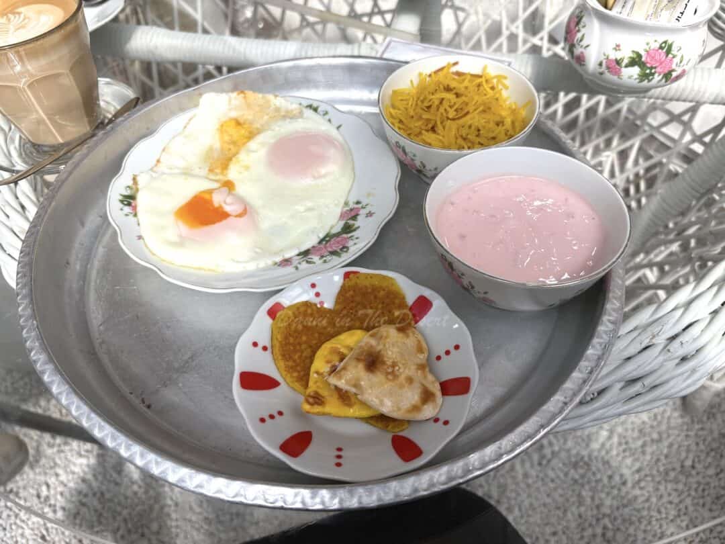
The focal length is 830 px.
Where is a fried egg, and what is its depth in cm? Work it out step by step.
Location: (244, 187)
Edge pixels: (139, 228), (349, 150)
Apparent size = sqrt((349 - 139)**2 + (228 - 150)**2) = 224 px
Physical size ~ 17.7 cm
Distance = focal length * physical size / apparent size = 830 * 17.7 / 224 = 65.6 cm
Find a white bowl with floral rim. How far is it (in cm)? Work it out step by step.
Location: (302, 264)
Edge pixels: (113, 225), (396, 194)
Apparent size = sqrt((396 - 113)**2 + (225 - 194)**2) = 285 px
Physical size ~ 21.7 cm
Distance = focal length * physical size / apparent size = 830 * 21.7 / 285 = 63.2 cm
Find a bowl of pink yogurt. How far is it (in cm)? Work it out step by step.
Location: (525, 225)
Edge pixels: (425, 214), (627, 238)
Apparent size = sqrt((627 - 425)**2 + (238 - 214)**2) = 203 px
Physical size ~ 14.3 cm
Distance = focal length * physical size / apparent size = 830 * 14.3 / 203 = 58.5 cm
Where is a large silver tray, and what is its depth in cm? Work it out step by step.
Location: (191, 336)
Edge pixels: (17, 292), (600, 362)
Apparent size = sqrt((600 - 17)**2 + (362 - 292)**2) = 587 px
Physical size ~ 41.7 cm
Distance = focal length * physical size / apparent size = 830 * 41.7 / 587 = 59.0 cm
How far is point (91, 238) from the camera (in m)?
0.665
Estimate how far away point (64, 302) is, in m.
0.622
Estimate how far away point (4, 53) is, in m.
0.641
